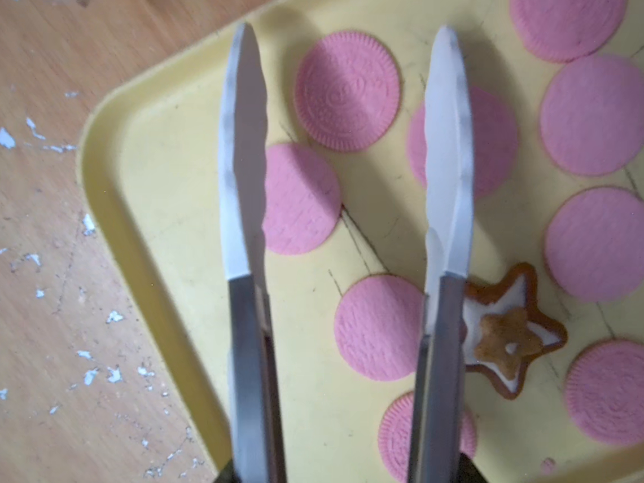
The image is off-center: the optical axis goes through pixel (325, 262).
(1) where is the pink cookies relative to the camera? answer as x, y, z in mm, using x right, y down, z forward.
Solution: [4, -63, 153]
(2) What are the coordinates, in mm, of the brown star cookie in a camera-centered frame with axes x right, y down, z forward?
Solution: [65, 27, 144]
